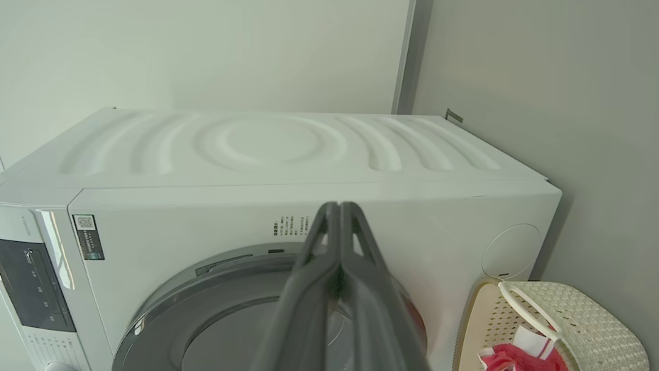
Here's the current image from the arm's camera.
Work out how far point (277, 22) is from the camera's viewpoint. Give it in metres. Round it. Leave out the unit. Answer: 0.70
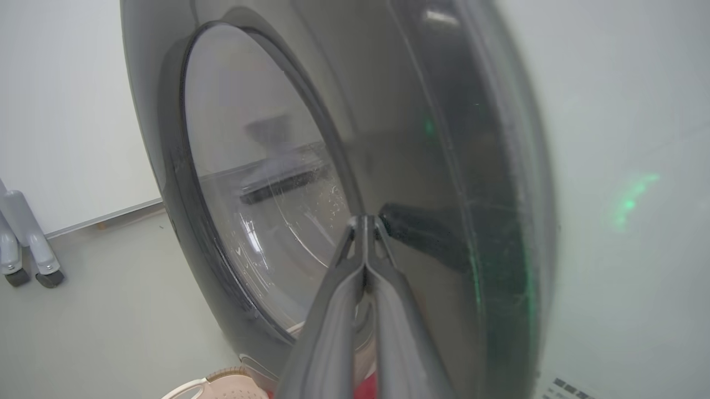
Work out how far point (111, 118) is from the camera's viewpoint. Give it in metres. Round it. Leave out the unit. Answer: 0.86
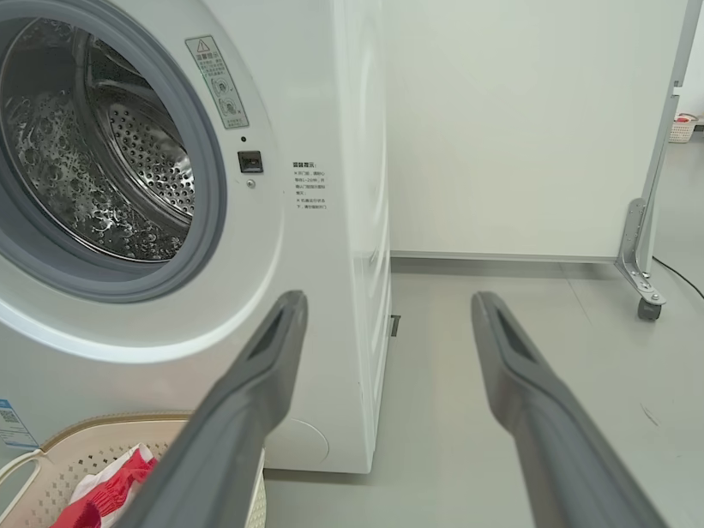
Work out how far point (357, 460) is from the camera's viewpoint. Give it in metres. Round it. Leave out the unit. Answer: 0.56
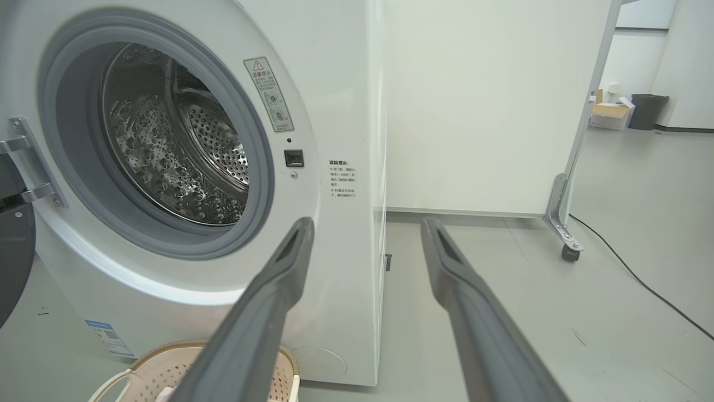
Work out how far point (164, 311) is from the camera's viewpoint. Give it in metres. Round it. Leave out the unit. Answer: 0.45
